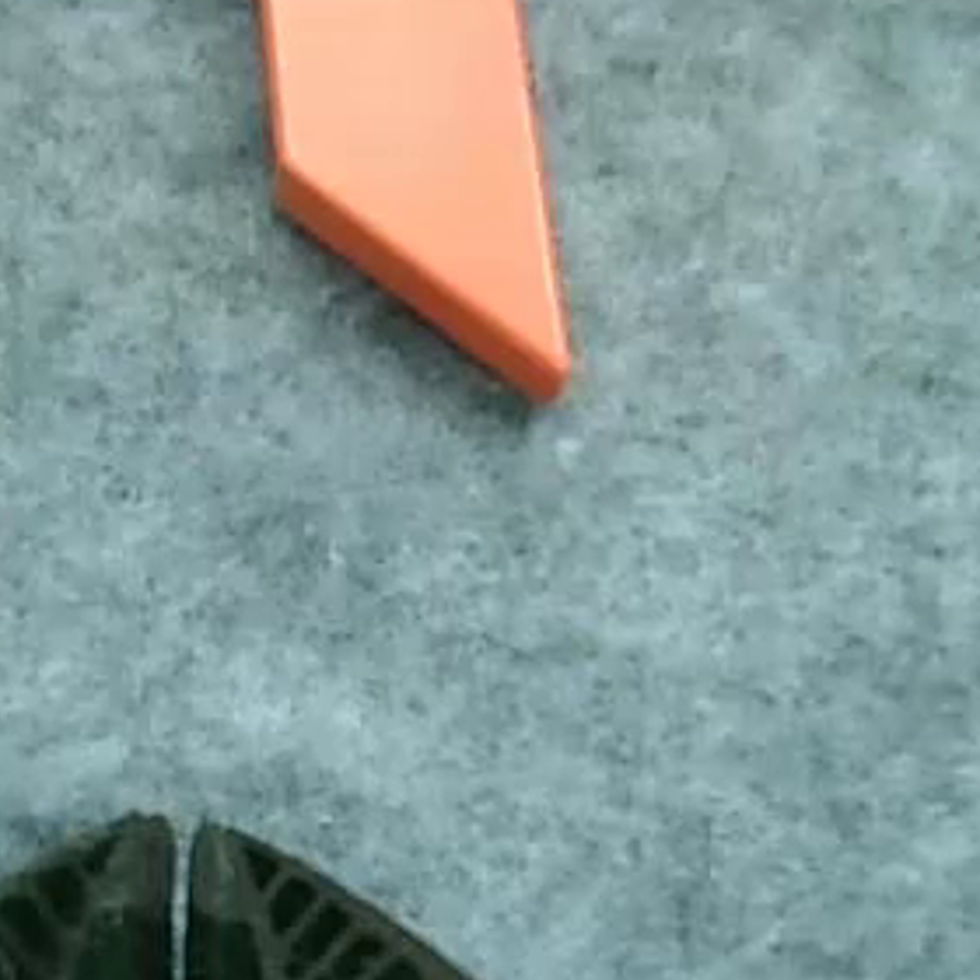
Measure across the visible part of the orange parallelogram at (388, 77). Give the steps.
Real span: about 2.6 cm
Edge pixels: (266, 95), (530, 58)
Span in pixels = sqrt((530 - 266)^2 + (95 - 58)^2) = 267 px
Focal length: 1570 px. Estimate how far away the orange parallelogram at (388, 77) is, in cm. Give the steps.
Depth = focal length * real span / span in pixels = 1570 * 2.6 / 267 = 15.3 cm
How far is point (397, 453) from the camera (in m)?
0.153
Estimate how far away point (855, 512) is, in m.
0.150
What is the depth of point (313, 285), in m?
0.158
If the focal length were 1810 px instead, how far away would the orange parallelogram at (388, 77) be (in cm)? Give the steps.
Depth = focal length * real span / span in pixels = 1810 * 2.6 / 267 = 17.6 cm
